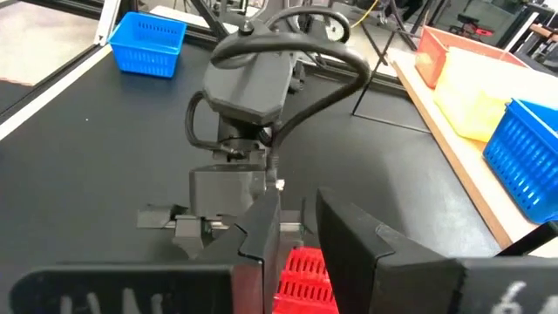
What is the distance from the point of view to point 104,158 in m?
0.360

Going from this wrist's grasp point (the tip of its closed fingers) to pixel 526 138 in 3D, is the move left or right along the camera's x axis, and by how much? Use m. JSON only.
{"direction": "right", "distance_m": 0.204}

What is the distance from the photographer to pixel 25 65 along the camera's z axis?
45.7 centimetres

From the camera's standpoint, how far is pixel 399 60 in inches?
18.85

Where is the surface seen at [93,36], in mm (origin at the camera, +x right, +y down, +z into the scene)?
(-377, -246, 579)

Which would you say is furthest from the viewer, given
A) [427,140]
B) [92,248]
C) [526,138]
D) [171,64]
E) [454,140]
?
[427,140]

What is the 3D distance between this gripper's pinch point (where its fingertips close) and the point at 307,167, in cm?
33.4

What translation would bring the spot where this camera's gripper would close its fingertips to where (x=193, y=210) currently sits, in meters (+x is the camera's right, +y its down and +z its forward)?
(-0.069, 0.020, 0.092)

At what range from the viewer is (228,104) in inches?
7.36

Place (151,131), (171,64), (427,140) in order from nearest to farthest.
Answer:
1. (151,131)
2. (171,64)
3. (427,140)

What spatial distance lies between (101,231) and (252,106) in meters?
0.223

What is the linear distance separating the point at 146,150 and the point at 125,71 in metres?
0.213

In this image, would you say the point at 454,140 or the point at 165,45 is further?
the point at 165,45

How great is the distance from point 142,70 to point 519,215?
1.830 ft

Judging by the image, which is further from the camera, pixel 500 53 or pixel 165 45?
pixel 165 45

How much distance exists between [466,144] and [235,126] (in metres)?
0.254

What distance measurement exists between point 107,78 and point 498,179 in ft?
1.867

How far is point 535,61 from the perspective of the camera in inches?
116.25

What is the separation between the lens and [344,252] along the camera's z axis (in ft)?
0.258

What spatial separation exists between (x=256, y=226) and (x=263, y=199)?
2.0 centimetres

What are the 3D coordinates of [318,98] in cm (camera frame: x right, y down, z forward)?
(8.8, -12.4, 61.1)

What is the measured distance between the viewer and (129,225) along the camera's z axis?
30.4cm

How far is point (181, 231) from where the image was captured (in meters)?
0.232

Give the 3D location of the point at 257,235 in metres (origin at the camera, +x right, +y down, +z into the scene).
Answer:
(-0.005, 0.019, 0.070)

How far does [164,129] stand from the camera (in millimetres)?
427

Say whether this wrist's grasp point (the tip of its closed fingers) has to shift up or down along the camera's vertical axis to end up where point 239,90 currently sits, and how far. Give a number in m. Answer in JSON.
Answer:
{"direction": "up", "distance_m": 0.062}

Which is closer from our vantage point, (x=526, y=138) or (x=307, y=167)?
(x=526, y=138)
